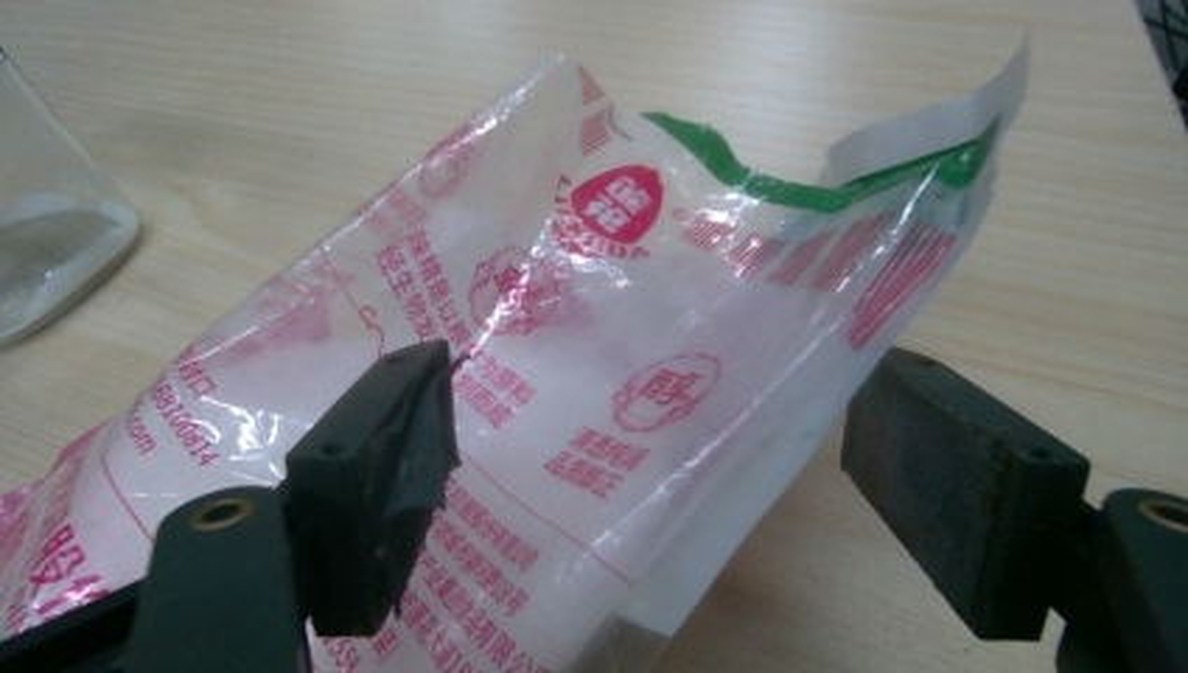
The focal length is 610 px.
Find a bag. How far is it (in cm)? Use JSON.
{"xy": [603, 379], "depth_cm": 11.3}
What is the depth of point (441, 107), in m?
0.266
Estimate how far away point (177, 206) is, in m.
0.233
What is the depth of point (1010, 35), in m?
0.277
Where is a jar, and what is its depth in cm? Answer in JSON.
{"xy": [49, 239], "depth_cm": 19.0}
